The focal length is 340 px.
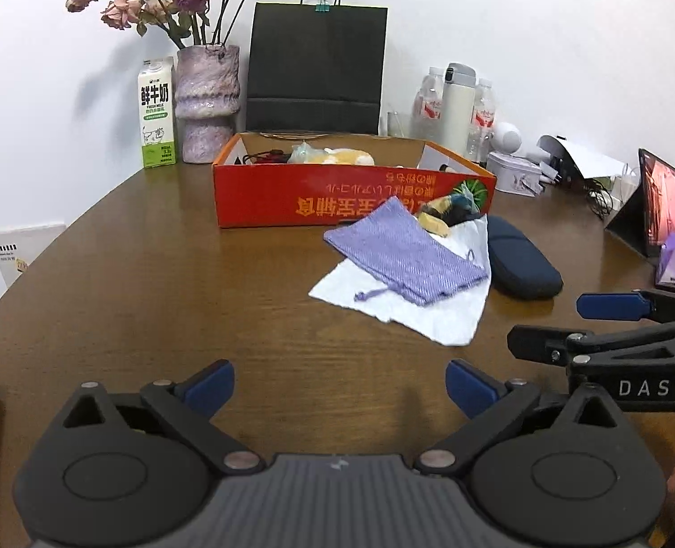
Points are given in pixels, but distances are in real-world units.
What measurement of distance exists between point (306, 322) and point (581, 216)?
1.975 ft

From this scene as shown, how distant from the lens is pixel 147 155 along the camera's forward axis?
56.2 cm

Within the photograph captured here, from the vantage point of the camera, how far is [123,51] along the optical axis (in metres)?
0.51

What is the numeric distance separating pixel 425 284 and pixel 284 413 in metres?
0.15

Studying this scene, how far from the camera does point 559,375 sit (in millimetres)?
188

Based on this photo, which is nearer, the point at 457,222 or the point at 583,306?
the point at 583,306

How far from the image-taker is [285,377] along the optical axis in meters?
0.18

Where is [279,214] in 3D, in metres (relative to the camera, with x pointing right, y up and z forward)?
(-0.060, 0.062, 0.340)

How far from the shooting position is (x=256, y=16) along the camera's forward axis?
0.46 m

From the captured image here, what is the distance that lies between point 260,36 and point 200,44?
10.9cm

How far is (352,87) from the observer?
54.5cm

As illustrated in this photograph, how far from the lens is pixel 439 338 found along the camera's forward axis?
21.6 centimetres

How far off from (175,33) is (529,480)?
689 millimetres

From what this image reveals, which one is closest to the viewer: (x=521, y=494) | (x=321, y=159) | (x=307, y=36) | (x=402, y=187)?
(x=521, y=494)

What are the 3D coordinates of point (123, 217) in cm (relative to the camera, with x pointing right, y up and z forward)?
(-27.8, 7.4, 36.8)

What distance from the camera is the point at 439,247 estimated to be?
0.32m

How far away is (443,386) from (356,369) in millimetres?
53

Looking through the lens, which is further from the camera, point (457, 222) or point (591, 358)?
point (457, 222)

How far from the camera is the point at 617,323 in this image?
0.24 meters

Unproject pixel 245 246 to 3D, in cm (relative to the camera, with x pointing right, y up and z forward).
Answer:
(-8.8, 2.7, 31.2)

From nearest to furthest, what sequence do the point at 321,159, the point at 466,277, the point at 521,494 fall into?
1. the point at 521,494
2. the point at 466,277
3. the point at 321,159

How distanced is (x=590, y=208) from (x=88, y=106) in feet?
3.88

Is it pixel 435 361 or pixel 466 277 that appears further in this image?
pixel 466 277
